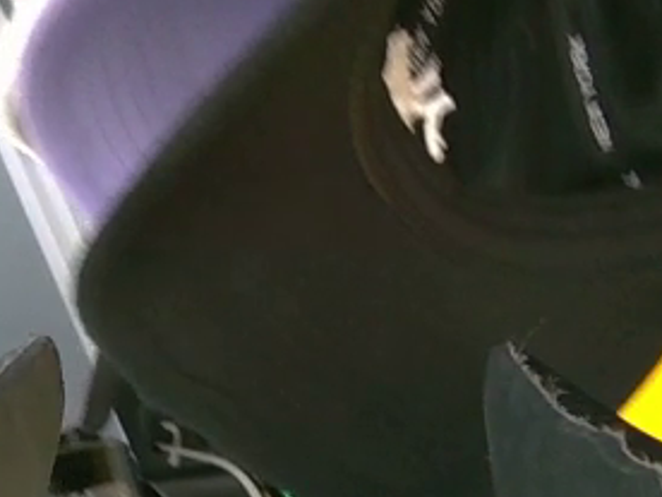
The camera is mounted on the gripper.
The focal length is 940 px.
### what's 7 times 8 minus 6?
it's 50

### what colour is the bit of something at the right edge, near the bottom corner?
it's bright yellow.

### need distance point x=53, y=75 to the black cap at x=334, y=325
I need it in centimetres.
9.3

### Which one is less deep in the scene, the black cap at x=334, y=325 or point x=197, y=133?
point x=197, y=133

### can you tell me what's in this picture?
it's a blurry close-up of a dark cap with a purple curved item behind it, and gripper fingers poking in at the bottom.

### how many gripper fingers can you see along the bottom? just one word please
two

